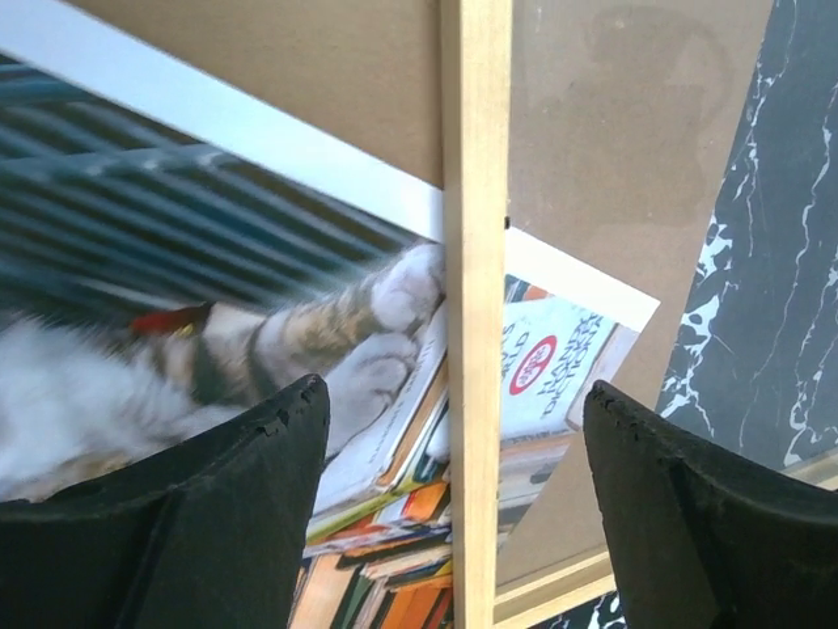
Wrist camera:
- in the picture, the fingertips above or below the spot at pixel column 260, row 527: Above.
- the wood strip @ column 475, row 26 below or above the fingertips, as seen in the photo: Above.
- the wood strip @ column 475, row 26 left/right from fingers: 0.6 cm to the right.
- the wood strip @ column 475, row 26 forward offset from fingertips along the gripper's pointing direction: 8.2 cm.
